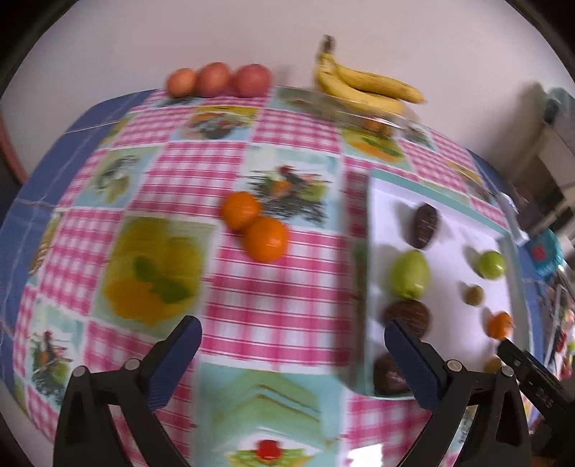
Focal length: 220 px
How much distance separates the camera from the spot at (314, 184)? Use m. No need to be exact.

0.24

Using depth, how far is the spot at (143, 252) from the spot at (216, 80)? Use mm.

340

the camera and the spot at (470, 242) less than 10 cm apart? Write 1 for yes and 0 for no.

0

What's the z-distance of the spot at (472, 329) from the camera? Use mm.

179

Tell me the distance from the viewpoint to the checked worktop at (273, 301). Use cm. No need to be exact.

18

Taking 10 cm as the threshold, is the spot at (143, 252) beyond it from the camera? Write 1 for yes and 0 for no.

1

